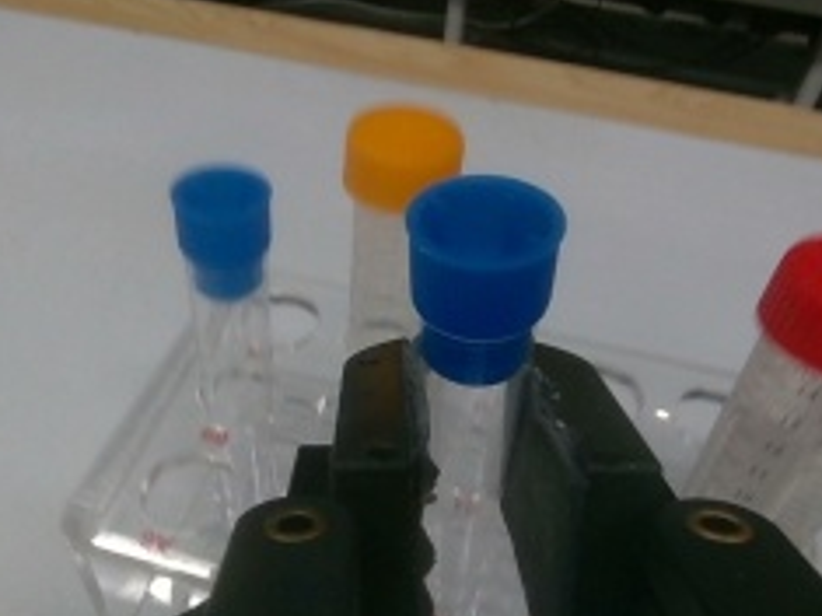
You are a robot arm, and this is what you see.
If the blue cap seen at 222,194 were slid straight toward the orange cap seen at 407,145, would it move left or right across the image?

Right

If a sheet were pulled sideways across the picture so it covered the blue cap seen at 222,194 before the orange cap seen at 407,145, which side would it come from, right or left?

Left

